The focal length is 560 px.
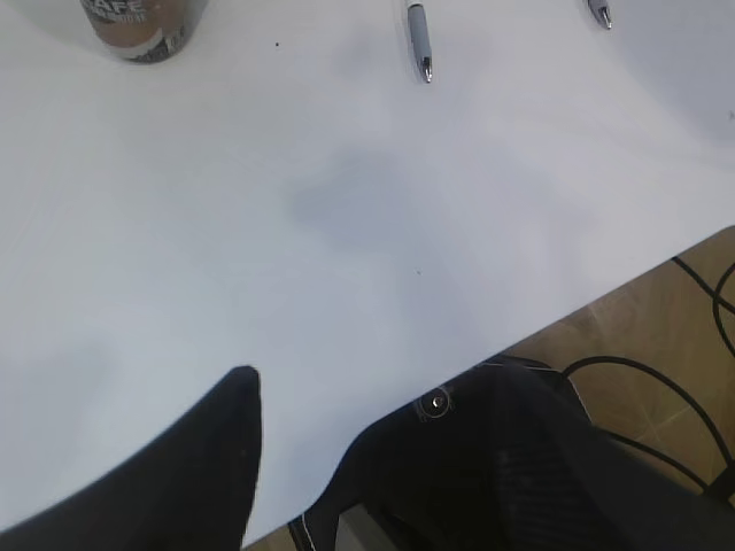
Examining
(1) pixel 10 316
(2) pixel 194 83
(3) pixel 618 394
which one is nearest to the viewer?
(1) pixel 10 316

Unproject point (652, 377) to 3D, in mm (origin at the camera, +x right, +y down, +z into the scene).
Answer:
(634, 270, 1272)

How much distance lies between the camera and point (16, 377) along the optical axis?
312mm

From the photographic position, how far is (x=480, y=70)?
407 millimetres

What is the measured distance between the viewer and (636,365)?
125.6 centimetres

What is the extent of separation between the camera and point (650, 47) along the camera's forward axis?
1.443 ft

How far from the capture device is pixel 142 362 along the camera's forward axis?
1.068 feet

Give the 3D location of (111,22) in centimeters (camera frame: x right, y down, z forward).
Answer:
(-14.1, -12.9, 31.4)

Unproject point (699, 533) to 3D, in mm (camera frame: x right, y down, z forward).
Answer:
(37, 31, 63)

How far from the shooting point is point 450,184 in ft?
1.262

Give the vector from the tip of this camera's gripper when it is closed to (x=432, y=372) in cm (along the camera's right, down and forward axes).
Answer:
(3.8, 4.2, 23.6)

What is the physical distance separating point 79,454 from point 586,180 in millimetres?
364

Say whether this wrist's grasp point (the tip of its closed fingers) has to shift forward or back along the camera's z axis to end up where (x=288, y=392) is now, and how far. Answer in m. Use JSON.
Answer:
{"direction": "forward", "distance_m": 0.217}

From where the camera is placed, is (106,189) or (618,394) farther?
(618,394)

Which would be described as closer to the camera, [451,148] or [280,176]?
[280,176]

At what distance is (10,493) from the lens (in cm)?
30.1

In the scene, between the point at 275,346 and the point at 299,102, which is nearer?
the point at 275,346

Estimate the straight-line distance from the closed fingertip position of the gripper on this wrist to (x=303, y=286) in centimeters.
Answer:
23.5

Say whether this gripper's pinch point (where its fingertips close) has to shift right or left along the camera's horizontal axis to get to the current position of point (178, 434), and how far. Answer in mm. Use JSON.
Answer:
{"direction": "left", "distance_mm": 32}

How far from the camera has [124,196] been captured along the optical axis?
34.2 cm

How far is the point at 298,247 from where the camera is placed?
1.168 ft

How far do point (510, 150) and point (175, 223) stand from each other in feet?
0.756

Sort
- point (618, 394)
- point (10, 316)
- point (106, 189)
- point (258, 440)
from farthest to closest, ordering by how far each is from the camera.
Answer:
point (618, 394), point (106, 189), point (10, 316), point (258, 440)

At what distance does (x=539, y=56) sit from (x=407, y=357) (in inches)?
9.54

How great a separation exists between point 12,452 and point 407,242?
0.253 meters

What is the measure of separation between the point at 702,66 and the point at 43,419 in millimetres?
516

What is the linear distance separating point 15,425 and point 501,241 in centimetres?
30.8
